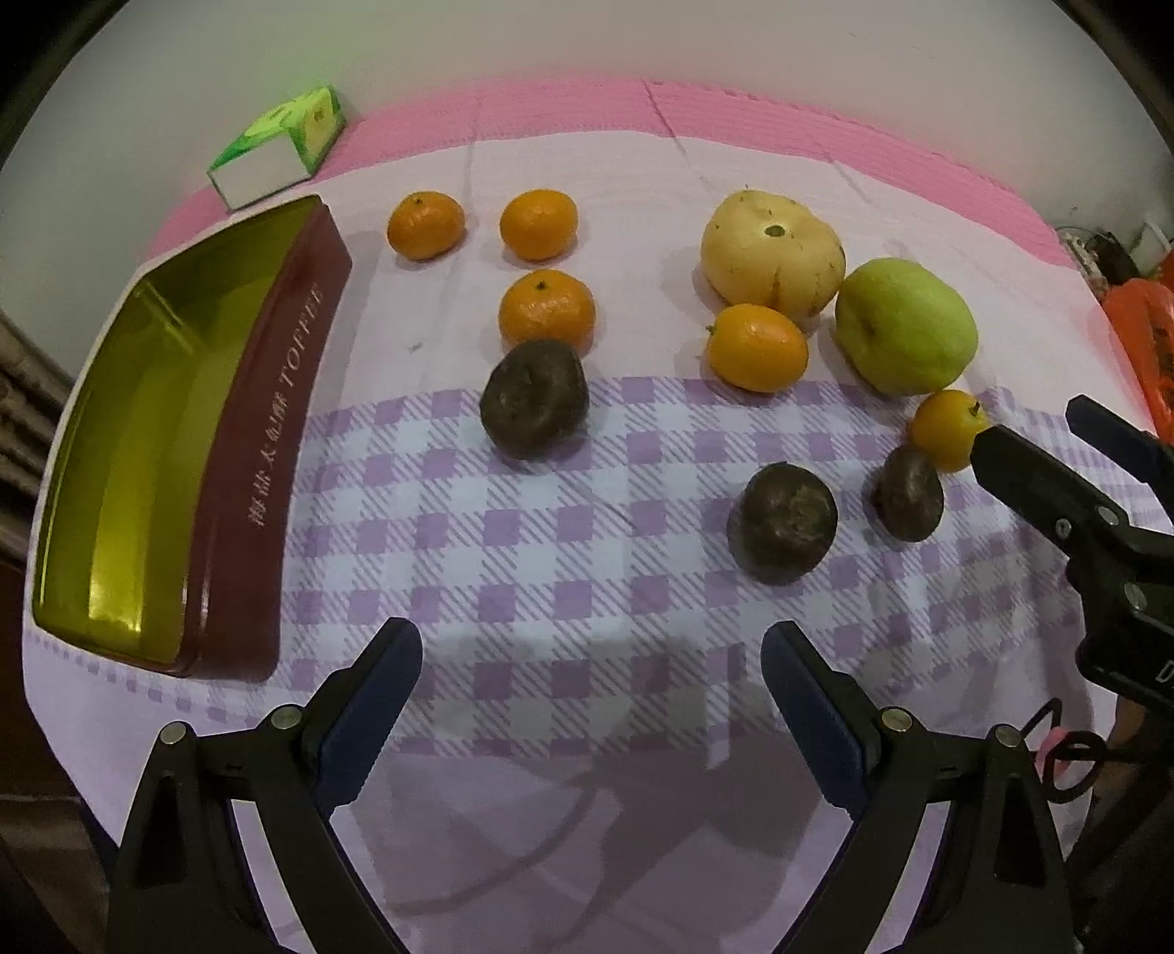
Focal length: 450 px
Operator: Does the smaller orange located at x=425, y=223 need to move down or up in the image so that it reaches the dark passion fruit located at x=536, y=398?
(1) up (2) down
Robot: (2) down
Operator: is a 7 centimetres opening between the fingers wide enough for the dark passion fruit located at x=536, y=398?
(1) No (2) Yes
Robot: (2) Yes
